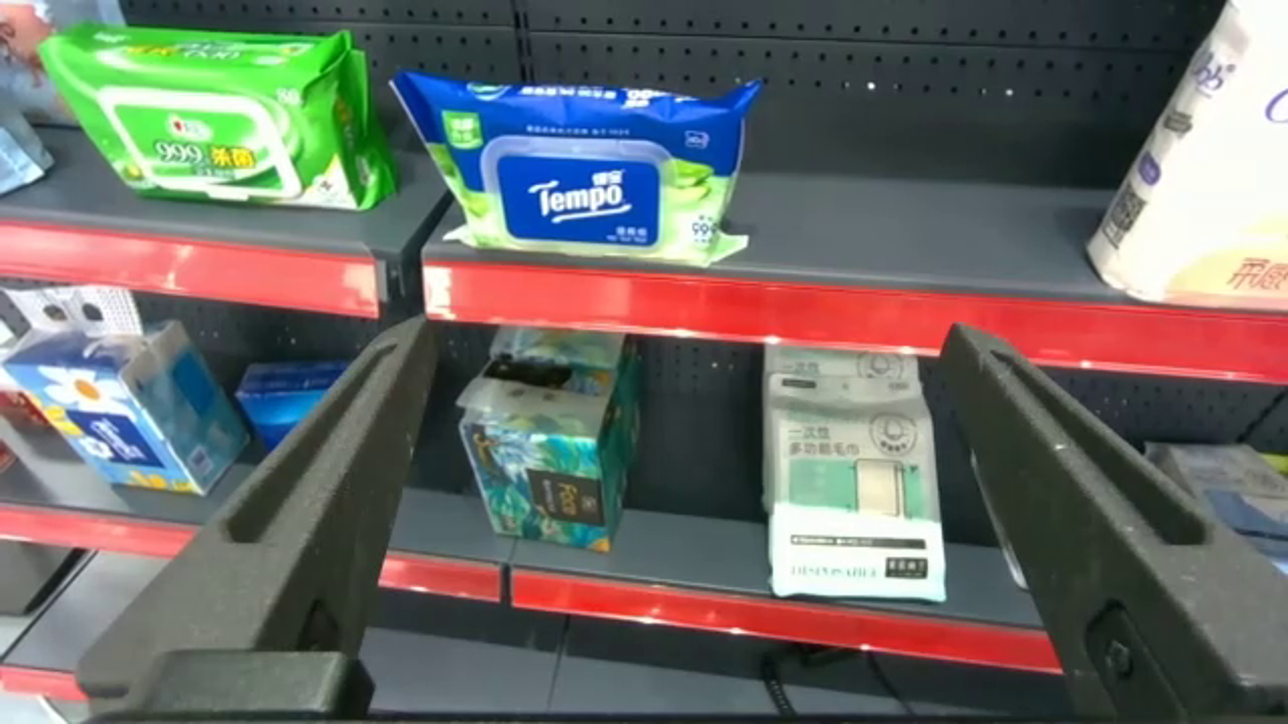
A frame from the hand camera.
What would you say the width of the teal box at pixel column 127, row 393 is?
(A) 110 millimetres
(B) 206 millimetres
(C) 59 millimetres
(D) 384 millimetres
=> B
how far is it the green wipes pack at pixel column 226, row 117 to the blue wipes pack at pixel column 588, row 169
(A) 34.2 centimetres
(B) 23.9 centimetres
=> B
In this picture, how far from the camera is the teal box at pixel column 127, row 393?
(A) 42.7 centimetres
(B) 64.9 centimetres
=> B
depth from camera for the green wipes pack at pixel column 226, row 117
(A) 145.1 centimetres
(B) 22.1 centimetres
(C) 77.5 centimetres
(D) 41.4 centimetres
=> D
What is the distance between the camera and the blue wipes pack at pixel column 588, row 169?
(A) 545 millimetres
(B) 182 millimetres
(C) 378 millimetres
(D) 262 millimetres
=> C
